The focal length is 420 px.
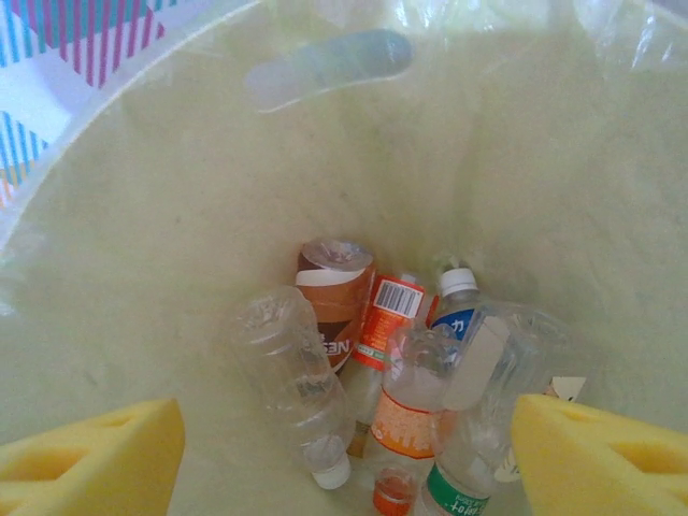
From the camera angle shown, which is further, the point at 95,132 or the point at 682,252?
the point at 95,132

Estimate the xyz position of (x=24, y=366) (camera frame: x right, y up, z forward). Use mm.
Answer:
(-122, -41, 162)

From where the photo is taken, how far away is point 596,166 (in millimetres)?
173

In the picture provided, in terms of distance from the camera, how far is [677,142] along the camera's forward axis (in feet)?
0.435

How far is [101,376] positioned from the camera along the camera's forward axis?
0.635 ft

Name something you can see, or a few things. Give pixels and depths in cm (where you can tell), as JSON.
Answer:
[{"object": "brown-label bottle", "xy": [333, 296], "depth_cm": 30.0}, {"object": "crushed clear bottle", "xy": [285, 376]}, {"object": "white-capped bottle", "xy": [458, 296], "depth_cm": 36.1}, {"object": "bin", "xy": [161, 216], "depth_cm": 22.2}, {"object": "orange-label bottle", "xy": [390, 309], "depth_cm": 34.8}]

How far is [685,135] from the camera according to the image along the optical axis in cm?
13.0

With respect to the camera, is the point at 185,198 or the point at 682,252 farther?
the point at 185,198

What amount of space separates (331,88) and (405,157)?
67mm

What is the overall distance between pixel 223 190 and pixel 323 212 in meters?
0.085

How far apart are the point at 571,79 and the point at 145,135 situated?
184 millimetres

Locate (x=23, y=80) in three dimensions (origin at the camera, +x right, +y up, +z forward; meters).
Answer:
(-0.252, 0.143, 0.334)

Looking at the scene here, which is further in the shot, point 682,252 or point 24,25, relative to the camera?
point 24,25

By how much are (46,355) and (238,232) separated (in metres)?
0.128

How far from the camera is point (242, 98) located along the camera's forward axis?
0.217 m

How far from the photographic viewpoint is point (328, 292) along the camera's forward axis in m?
0.299

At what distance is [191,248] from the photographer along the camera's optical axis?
24.7 cm

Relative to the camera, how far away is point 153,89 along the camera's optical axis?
19.1 cm
